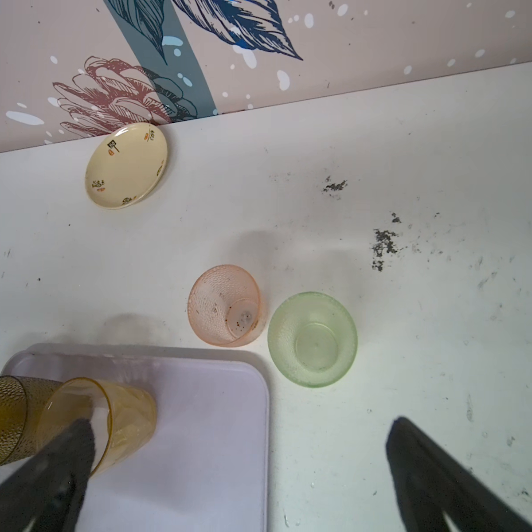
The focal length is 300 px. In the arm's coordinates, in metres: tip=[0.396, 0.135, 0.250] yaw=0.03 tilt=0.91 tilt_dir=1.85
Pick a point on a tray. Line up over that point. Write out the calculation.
Tray: at (190, 483)
Going straight down, the gripper lands at: (313, 413)
Gap right in the picture ~ -0.131 m
Gap up in the picture ~ -0.063 m
Picture right, in the arm's axes = (cos(yaw), sin(yaw)) = (cos(0.03), sin(0.03)) = (1.000, 0.030)
Picture up, in the arm's axes = (-sin(yaw), cos(yaw)) = (-0.030, 1.000)
Move = gap right * picture right + gap up * picture up = -0.131 * (1.000, 0.030) + (-0.063) * (-0.030, 1.000) = (-0.129, -0.067) m
New position = tip + move = (0.396, 0.135) + (-0.129, -0.067) = (0.267, 0.068) m
Length of the move = sqrt((-0.129)**2 + (-0.067)**2) = 0.145 m
Lined up to begin with (within 0.02 m)? 0.145 >= 0.02, so no
